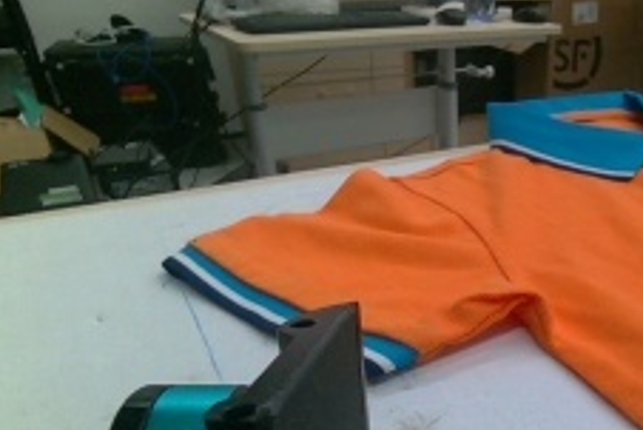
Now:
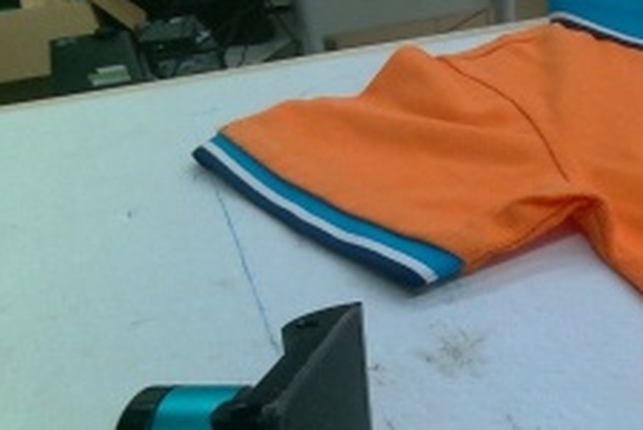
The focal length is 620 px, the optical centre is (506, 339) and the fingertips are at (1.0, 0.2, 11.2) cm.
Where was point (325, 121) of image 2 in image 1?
[288, 233]
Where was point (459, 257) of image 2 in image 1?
[414, 349]
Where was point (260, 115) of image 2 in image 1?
[227, 229]
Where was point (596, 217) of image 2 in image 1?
[535, 312]
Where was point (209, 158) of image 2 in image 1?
[178, 266]
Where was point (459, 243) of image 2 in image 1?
[414, 336]
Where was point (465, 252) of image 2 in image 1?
[420, 344]
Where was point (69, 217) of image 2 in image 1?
[39, 323]
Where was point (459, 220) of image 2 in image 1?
[413, 317]
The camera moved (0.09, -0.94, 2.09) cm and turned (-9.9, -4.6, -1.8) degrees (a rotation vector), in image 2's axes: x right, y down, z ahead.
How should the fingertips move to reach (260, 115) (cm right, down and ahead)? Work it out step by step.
Match in image 1: (227, 229)
Lens distortion: small
With the camera's turn undone = (227, 229) rotated by (9.9, 4.6, 1.8) degrees = (279, 111)
Parallax in x = 279 - 260 = 19 px
Pixels from centre = 279 - 506 = -227 px
Depth = (focal length * move right - pixels from centre * move ahead) / parallax = (620 * 0.09 - (-227) * 2.09) / 19 = (55.8 - (-474.43)) / 19 = 530.23 / 19 = 27.9 cm
Right of the camera ≈ -11.2 cm
Down from the camera ≈ -10.2 cm
Offset = (right, down, depth) - fingertips = (-11.2, -10.2, 27.9) - (1.0, 0.2, 11.2) = (-12.2, -10.4, 16.7) cm
Between the fingers? no
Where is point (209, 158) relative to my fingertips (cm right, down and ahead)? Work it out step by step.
Match in image 1: (178, 266)
Lens distortion: small
With the camera's turn undone = (178, 266) rotated by (9.9, 4.6, 1.8) degrees = (233, 149)
Parallax in x = 233 - 209 = 24 px
Pixels from centre = 233 - 506 = -273 px
Depth = (focal length * move right - pixels from centre * move ahead) / parallax = (620 * 0.09 - (-273) * 2.09) / 24 = (55.8 - (-570.57)) / 24 = 626.37 / 24 = 26.1 cm
Right of the camera = (x - centre x) * depth / focal length = (209 - 506) * 26.1 / 620 = -12.5 cm
Down from the camera = (y - centre y) * depth / focal length = (158 - 339) * 26.1 / 620 = -7.6 cm
Offset = (right, down, depth) - fingertips = (-12.5, -7.6, 26.1) - (1.0, 0.2, 11.2) = (-13.5, -7.8, 14.9) cm
Between the fingers? no
